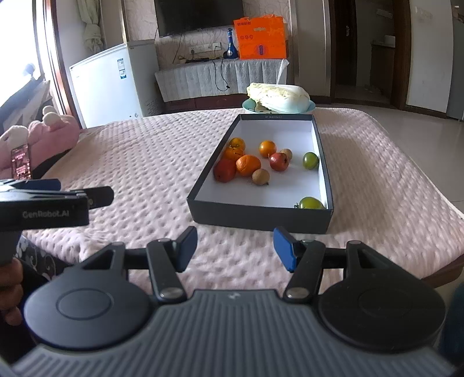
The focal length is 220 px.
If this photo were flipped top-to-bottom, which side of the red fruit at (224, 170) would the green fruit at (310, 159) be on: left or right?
right
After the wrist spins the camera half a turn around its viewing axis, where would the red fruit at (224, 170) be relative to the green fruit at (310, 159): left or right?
right
